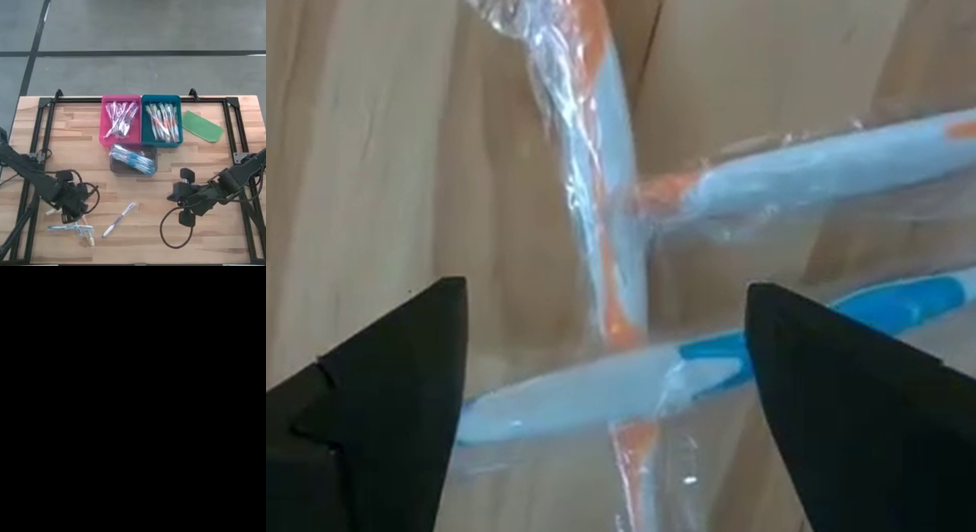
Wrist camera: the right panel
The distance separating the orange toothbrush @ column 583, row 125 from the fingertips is 4 cm.
